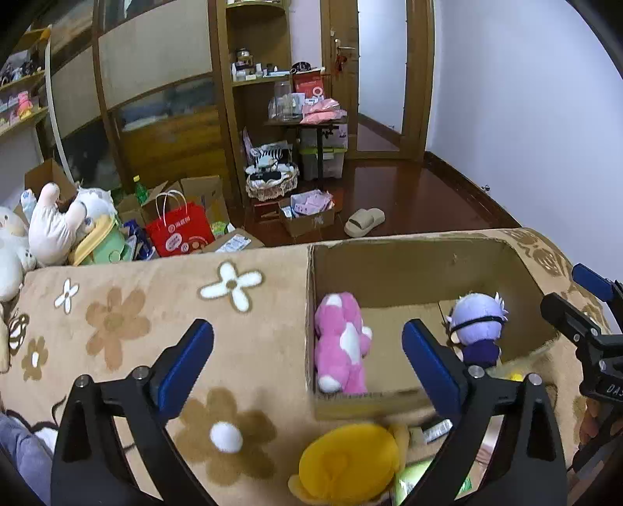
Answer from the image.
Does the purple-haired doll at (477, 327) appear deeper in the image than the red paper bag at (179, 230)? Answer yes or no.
No.
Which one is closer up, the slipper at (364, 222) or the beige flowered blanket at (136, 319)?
The beige flowered blanket.
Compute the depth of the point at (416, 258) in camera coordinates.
Around 23.7 cm.
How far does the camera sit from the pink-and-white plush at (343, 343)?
20.6 cm, roughly.
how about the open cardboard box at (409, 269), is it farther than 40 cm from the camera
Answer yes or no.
No.
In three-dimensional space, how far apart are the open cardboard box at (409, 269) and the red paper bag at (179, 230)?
Close to 79.3 cm.
